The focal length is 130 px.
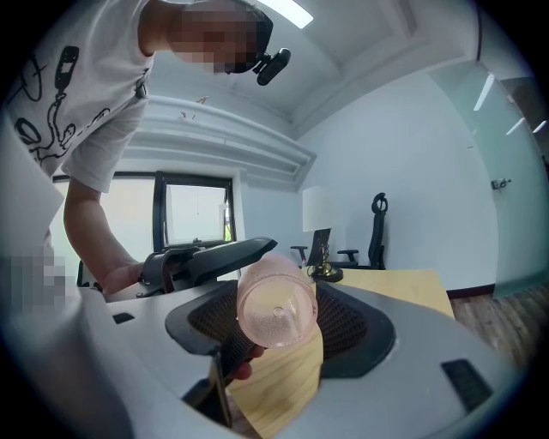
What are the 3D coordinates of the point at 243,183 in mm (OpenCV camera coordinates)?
(-378, -404, 1508)

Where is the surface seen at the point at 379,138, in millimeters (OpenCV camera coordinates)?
(1171, -882, 1070)

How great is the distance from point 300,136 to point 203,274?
247.8cm

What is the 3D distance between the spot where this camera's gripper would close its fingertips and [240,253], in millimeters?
31

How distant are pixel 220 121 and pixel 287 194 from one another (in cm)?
132.4

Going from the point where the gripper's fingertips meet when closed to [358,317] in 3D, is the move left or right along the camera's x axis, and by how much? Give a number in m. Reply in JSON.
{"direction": "right", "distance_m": 0.056}

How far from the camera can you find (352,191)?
1384 millimetres

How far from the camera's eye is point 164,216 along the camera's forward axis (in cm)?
120.2

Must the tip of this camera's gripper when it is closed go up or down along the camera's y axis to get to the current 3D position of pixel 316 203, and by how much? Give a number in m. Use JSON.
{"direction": "up", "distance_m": 0.105}

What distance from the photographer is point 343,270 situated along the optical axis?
0.532 metres

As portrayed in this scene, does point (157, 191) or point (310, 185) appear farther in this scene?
point (310, 185)

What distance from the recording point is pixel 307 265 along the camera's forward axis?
3.702 feet

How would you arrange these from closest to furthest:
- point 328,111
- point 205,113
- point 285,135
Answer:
point 205,113, point 328,111, point 285,135

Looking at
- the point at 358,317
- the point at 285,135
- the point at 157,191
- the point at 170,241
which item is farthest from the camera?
the point at 285,135

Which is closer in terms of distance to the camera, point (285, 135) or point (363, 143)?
point (363, 143)

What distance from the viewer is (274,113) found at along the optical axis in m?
2.029

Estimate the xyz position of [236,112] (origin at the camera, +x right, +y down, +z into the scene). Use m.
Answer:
(-0.559, -1.534, 1.547)

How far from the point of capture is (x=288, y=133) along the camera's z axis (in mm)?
2136

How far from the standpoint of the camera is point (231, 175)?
1.616 metres

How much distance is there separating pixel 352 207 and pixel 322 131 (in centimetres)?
123.0

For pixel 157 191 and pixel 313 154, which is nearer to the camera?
pixel 157 191

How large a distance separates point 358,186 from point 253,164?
4.517ft

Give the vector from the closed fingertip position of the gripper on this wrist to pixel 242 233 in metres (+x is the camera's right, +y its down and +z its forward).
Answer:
(-0.361, 0.134, 1.338)

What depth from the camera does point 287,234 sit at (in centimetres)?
181.3

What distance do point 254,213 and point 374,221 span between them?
1.349m

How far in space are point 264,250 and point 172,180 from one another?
5.529 feet

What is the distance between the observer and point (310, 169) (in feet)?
6.191
